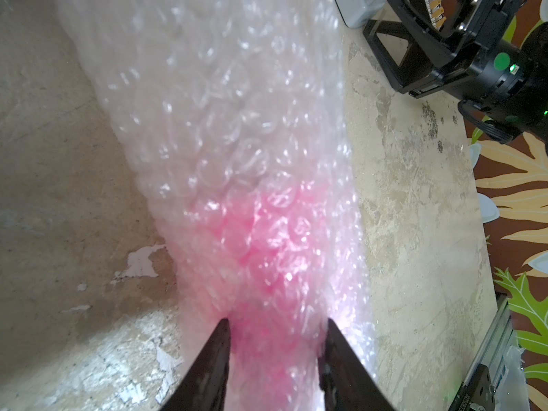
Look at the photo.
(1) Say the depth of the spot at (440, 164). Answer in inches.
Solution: 14.5
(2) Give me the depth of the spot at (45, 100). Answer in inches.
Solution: 4.4
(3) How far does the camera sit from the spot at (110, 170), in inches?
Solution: 4.9
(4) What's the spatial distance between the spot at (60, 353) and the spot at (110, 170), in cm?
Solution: 8.5
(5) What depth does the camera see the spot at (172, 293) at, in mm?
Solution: 137
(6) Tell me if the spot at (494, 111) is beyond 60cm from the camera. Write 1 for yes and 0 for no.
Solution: 0
